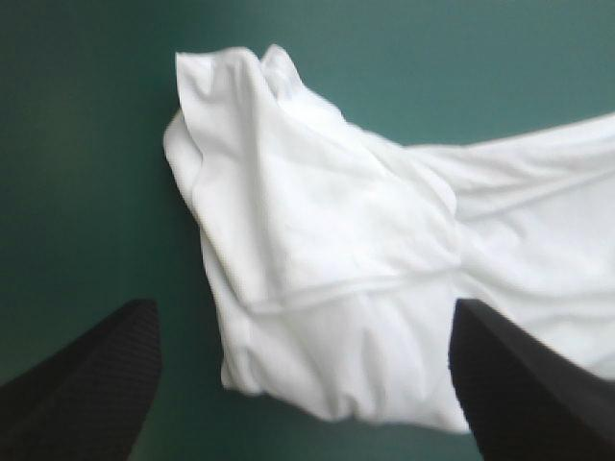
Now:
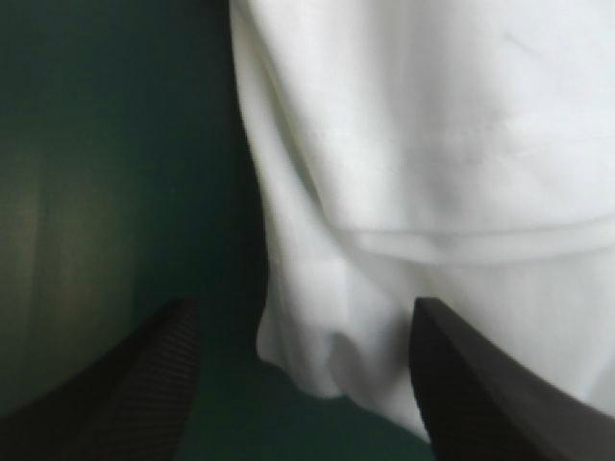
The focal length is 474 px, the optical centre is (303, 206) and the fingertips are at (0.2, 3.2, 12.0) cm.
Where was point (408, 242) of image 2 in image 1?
[271, 305]
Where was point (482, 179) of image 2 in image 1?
[287, 275]
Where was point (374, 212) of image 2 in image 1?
[256, 295]
